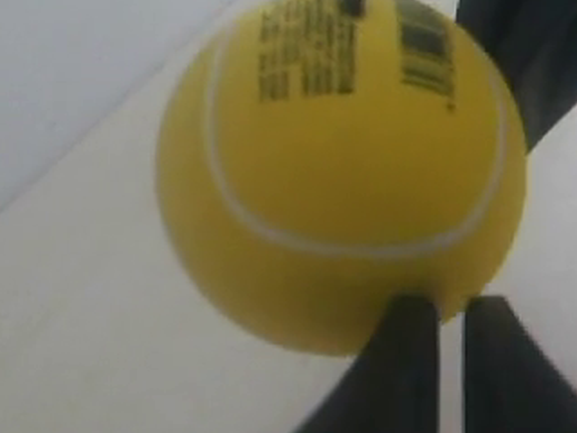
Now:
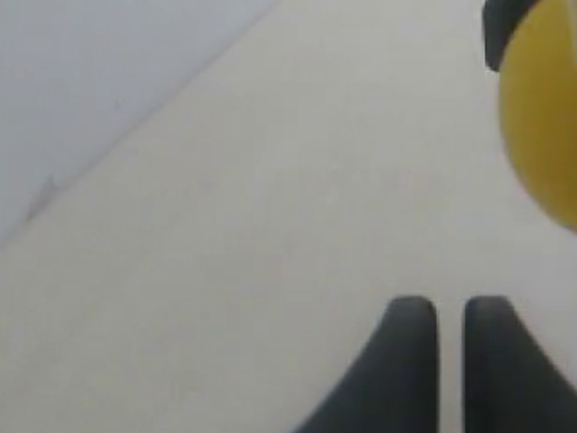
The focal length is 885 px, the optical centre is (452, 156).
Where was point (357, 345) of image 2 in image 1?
[301, 375]
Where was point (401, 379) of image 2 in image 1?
on the gripper
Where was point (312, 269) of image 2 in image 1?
hidden
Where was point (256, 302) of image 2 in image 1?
[195, 331]
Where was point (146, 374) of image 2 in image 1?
[76, 416]
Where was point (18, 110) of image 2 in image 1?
out of view
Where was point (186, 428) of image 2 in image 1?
out of view
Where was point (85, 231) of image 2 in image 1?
[15, 261]
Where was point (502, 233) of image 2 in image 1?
hidden
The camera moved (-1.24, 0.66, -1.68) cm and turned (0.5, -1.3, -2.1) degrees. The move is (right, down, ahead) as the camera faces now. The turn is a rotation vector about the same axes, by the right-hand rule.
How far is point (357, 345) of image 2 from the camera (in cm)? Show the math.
Same point in image 1: (301, 375)
Lens distortion: small
Without the rotation = (301, 375) rotated by (-0.5, 1.3, 2.1) degrees = (313, 377)
Disparity in x = 313 − 357 = -44 px
Pixels from centre = 313 − 452 = -139 px
Depth = (focal length × move right − pixels from centre × move ahead) / disparity = (885 × (-1.24) − (-139) × (-1.68)) / (-44) = (-1097.4 − 233.52) / (-44) = -1330.92 / (-44) = 30.2 cm
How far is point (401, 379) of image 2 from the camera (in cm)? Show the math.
Same point in image 1: it moves with the camera, so can't triangulate
Depth by eye ≈ 8.9 cm
